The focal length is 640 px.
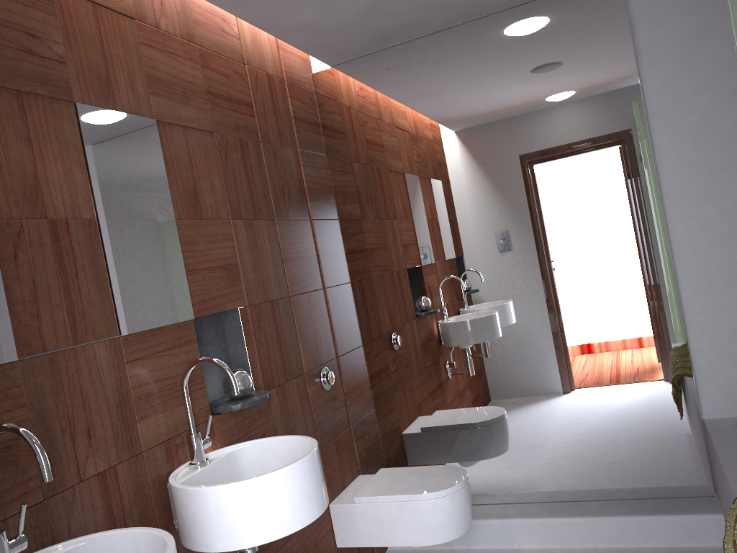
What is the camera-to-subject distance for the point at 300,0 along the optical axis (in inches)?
90.9

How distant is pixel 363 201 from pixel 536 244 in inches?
33.3

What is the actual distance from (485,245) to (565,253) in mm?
350

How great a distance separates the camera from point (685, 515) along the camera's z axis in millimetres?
2539

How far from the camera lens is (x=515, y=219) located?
2.84 m

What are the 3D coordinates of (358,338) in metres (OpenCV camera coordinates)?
(-0.05, 0.30, 3.12)

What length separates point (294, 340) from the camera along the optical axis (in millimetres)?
2564

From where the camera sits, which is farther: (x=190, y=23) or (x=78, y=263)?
(x=190, y=23)

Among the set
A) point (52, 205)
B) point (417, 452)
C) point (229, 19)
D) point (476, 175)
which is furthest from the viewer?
point (417, 452)

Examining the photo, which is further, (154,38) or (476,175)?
(476,175)

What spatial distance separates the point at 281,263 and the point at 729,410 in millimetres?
1922

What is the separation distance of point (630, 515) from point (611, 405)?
0.45 metres

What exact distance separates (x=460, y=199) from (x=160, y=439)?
5.63ft

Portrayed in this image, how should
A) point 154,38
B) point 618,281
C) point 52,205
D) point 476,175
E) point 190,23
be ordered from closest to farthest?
point 52,205, point 154,38, point 190,23, point 618,281, point 476,175

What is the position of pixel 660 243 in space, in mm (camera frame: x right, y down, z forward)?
(1204, -135, 2633)

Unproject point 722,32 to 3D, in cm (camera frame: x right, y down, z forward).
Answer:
(139, -96, 251)

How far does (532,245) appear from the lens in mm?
2821

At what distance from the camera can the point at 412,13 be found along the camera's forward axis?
2.63 m

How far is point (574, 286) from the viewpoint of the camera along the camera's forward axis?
2.77m

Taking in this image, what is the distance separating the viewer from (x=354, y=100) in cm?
307

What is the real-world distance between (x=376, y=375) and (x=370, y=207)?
0.82m

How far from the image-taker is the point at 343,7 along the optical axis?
8.02 ft

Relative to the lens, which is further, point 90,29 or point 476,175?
point 476,175
